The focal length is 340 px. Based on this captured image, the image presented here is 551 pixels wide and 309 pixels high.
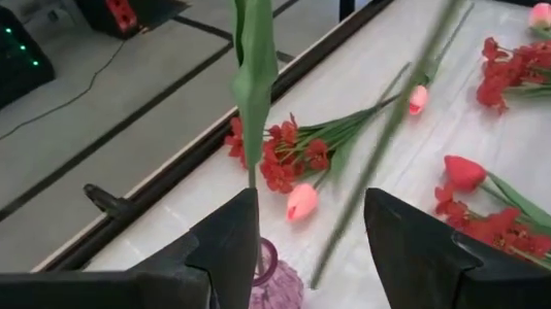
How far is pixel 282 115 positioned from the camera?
48.7cm

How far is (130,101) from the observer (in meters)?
1.889

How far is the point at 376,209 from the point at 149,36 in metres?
2.549

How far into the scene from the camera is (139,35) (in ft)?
7.680

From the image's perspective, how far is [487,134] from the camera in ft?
1.350

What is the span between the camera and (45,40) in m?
2.493

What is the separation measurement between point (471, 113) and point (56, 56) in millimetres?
2689

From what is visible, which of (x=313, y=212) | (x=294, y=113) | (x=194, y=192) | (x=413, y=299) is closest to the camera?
(x=413, y=299)

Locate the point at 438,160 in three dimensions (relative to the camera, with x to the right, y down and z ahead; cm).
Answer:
(19.6, 0.7, 39.9)

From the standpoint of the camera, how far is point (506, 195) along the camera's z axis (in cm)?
34.5

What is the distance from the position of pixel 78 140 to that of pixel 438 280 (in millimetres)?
1992

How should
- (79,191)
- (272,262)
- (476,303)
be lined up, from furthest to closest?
(79,191)
(272,262)
(476,303)

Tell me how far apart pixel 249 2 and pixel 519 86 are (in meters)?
0.453

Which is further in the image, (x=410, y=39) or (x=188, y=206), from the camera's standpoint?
(x=410, y=39)

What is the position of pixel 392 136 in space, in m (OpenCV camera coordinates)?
(0.150, -0.023, 0.424)

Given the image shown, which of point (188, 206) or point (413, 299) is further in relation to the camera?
point (188, 206)

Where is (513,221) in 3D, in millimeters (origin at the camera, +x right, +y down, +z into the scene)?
(222, 63, 306)

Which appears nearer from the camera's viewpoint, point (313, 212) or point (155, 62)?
point (313, 212)

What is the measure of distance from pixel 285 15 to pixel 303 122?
6.471ft

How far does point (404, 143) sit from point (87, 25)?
271.6 cm

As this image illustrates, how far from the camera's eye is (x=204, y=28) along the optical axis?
2280mm

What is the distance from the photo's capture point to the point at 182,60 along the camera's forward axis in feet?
6.784

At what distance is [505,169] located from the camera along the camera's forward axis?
0.377 metres
